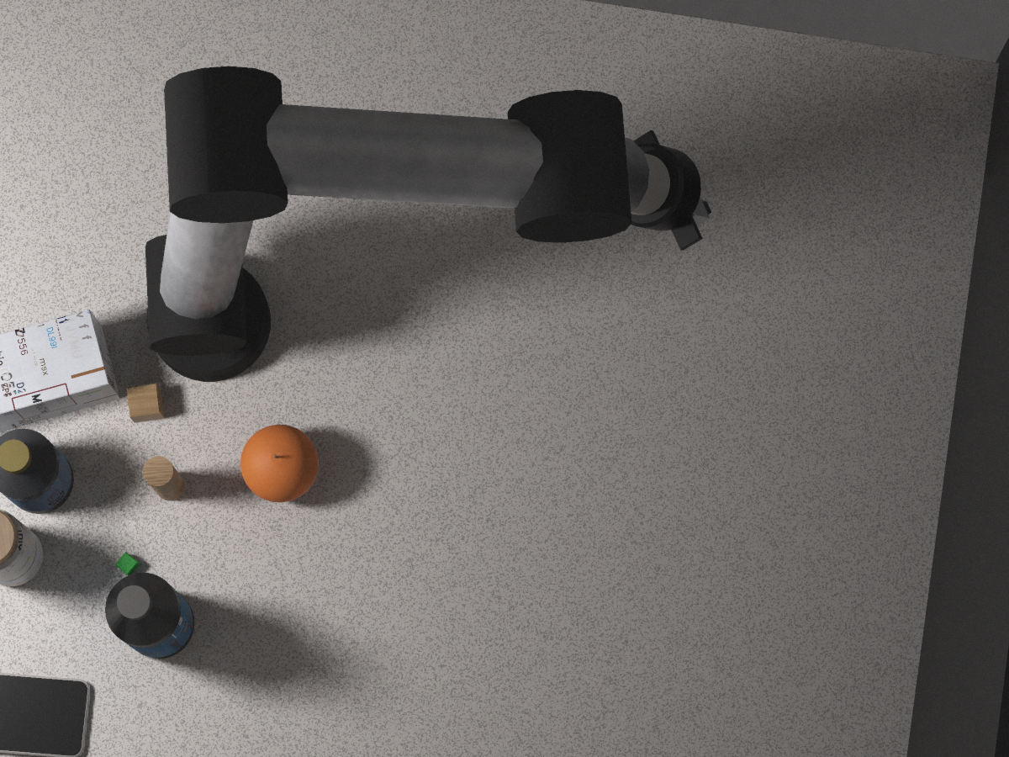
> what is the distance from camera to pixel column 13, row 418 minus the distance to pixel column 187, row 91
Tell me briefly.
1.8 feet farther.
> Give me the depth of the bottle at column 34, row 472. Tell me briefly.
Roughly 8.2 feet.
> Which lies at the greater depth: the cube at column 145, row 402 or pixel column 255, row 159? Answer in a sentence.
The farther one is the cube at column 145, row 402.
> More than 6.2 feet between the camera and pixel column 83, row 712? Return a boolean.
true
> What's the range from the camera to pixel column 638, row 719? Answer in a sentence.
Pixel column 638, row 719 sits about 8.4 feet away.
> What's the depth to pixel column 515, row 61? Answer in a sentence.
It's roughly 8.8 feet from the lens.
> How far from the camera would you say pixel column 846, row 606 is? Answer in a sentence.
Its depth is about 8.4 feet.
